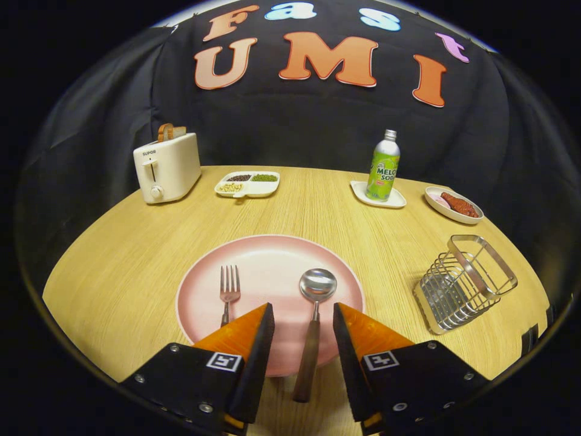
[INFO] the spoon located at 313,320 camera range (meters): 0.170
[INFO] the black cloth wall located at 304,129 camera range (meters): 0.649
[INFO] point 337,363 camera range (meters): 0.131
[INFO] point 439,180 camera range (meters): 0.669
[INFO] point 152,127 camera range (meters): 0.665
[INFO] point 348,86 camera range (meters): 0.522
